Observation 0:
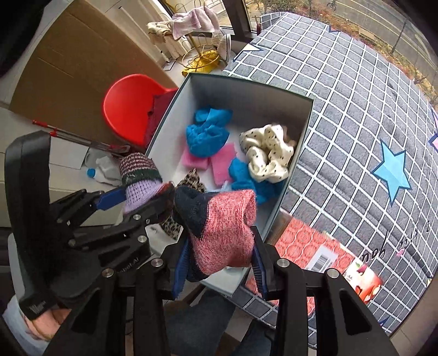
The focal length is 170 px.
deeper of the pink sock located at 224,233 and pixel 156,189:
pixel 156,189
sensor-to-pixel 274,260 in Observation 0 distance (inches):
3
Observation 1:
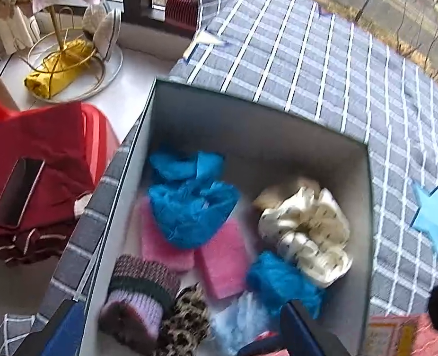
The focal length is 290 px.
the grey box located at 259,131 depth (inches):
11
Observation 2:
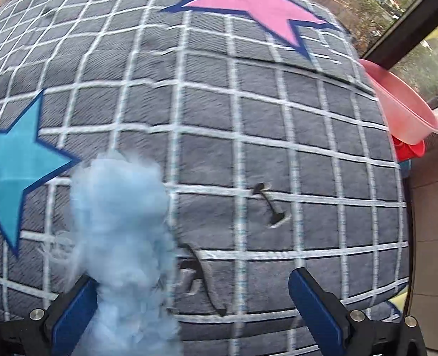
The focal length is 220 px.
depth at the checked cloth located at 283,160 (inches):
6
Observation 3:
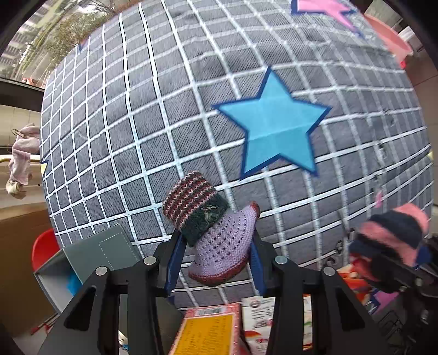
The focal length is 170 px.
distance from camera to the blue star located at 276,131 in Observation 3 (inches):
6
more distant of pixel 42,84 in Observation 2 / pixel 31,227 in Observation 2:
pixel 42,84 in Observation 2
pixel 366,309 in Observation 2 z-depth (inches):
6
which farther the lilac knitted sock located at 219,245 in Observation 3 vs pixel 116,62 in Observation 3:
pixel 116,62 in Observation 3
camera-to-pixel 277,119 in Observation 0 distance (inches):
11
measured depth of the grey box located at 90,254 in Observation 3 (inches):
5
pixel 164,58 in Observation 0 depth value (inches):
40
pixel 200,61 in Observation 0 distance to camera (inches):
34
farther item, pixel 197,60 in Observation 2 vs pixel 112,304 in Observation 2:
pixel 197,60 in Observation 2
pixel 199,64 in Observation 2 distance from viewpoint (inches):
7
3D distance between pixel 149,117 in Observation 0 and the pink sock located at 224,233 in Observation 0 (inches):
29
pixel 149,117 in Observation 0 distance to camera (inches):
26
